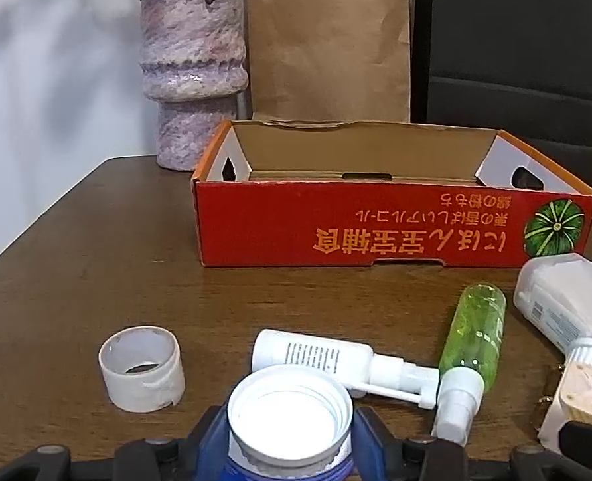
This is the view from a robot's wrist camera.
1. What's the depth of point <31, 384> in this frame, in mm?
256 mm
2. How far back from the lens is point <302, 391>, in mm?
157 mm
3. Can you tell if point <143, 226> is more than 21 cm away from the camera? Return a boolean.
True
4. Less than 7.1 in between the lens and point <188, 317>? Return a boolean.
False
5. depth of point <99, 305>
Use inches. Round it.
13 in
